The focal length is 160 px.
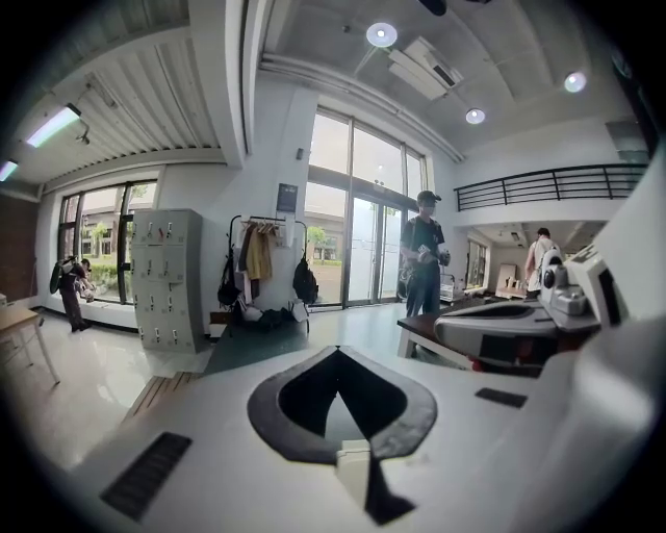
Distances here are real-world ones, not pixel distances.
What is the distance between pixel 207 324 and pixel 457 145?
7531mm

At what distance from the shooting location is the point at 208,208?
1791 millimetres

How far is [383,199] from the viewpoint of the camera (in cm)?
325.8

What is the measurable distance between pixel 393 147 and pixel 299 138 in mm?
2551

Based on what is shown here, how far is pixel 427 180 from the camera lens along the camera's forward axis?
372.6 cm

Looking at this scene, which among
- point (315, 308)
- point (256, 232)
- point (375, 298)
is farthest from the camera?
point (375, 298)

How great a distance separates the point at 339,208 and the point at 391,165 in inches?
75.50

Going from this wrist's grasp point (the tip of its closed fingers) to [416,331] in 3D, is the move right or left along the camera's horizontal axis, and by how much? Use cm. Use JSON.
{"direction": "right", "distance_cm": 33.8}

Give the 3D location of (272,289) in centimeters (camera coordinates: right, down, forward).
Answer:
(-93.0, 34.1, 221.6)

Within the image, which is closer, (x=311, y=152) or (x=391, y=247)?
(x=311, y=152)

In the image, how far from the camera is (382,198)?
3.236 meters

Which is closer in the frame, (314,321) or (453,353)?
(453,353)

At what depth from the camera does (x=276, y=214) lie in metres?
2.185

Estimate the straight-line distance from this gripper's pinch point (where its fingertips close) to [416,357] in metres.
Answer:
1.880

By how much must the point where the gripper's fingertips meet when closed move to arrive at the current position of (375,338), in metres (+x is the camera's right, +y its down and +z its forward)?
(0.525, 0.903, 1.831)

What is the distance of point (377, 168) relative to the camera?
3.147 metres

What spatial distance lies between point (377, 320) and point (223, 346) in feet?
7.545

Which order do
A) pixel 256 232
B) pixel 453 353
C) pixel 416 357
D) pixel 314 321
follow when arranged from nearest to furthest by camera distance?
pixel 453 353 < pixel 416 357 < pixel 256 232 < pixel 314 321

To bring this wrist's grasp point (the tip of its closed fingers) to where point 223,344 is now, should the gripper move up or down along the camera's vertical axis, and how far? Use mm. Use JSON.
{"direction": "down", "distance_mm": 814}

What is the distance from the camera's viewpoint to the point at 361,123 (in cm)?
285.8

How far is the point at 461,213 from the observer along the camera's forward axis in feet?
12.748

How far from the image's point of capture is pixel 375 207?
3236 millimetres

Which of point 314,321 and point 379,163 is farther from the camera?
point 379,163

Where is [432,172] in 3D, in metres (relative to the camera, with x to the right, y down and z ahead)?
(2.692, -2.623, 3.541)

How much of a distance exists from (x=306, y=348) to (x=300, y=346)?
0.081 meters

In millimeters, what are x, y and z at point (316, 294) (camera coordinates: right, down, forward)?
(-255, 385, 2184)

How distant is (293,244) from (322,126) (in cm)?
252.0
